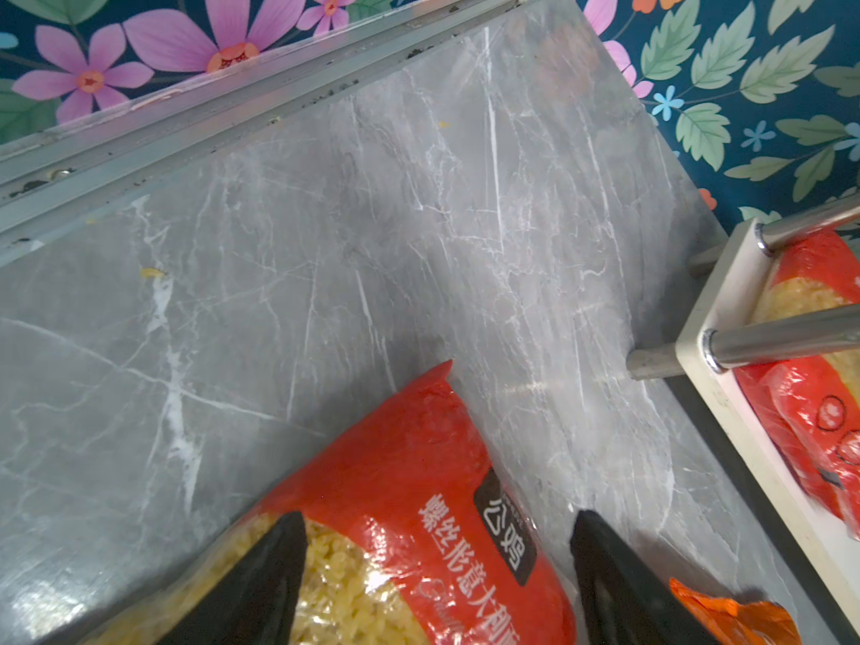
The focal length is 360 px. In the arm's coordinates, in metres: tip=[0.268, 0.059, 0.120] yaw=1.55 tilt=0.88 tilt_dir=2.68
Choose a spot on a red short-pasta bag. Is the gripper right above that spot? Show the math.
Red short-pasta bag: at (836, 406)
Spot straight below the gripper: (373, 506)
Gap right in the picture ≈ 0.288 m
Gap up in the picture ≈ 0.043 m
Picture right, in the arm's axes = (cos(yaw), sin(yaw)) = (cos(1.55), sin(1.55)) = (0.021, 1.000)
Picture up, in the arm's axes = (-sin(yaw), cos(yaw)) = (-1.000, 0.021)
Move = gap right × picture right + gap up × picture up = 0.288 × (0.021, 1.000) + 0.043 × (-1.000, 0.021) = (-0.037, 0.289) m
Goal = tip + move = (0.268, 0.059) + (-0.037, 0.289) = (0.231, 0.348) m
Length of the move = √((-0.037)² + 0.289²) = 0.291 m
Lined up (within 0.02 m)? 0.291 ≥ 0.02, so no
